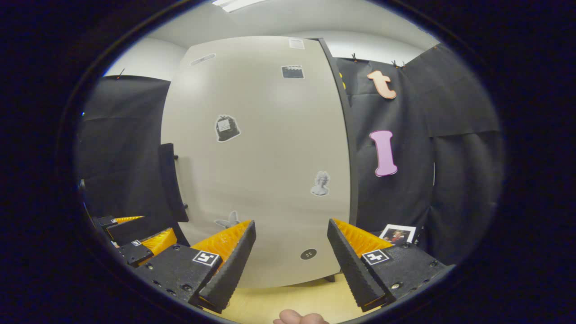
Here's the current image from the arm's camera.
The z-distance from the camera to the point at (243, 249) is 9.7 cm.
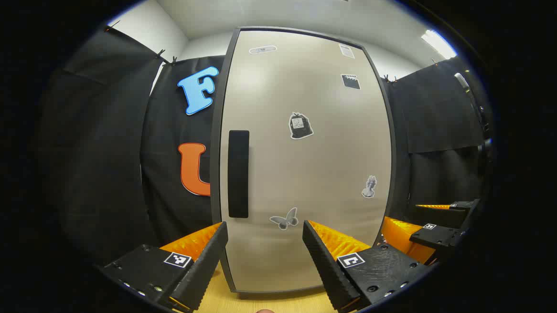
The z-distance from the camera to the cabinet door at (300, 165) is 22.8 cm.
